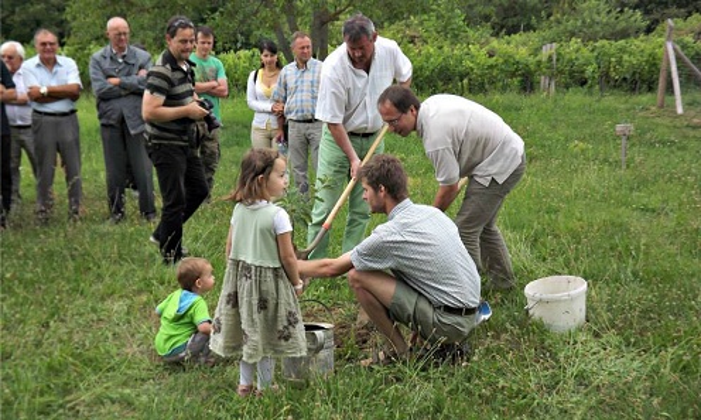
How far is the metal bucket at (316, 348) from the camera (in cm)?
418.4
